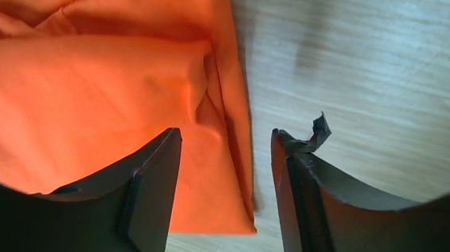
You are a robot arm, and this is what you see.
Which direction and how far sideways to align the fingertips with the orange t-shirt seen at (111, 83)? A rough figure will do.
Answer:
Should be 58 millimetres left.
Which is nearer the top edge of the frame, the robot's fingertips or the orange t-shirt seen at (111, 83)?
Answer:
The orange t-shirt seen at (111, 83) is nearer the top of the frame than the robot's fingertips.
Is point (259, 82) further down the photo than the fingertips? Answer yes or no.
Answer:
No.
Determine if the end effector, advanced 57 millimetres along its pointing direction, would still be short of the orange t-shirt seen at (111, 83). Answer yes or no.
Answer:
No
